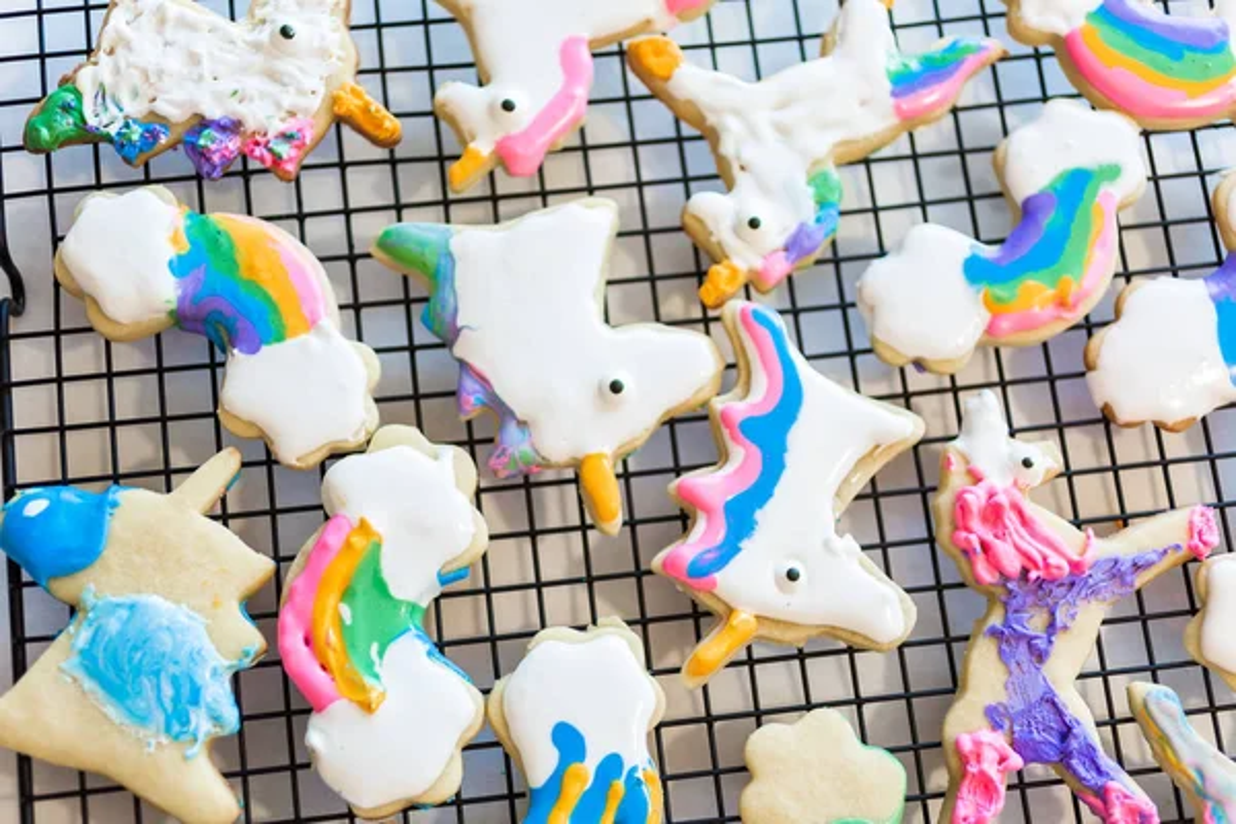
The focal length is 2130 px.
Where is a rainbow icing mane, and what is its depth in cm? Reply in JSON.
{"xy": [752, 464], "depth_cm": 55.4}
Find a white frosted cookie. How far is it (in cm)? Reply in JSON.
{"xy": [785, 507], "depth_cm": 55.2}
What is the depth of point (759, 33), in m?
0.610
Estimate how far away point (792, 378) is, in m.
0.557
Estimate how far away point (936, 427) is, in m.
0.585
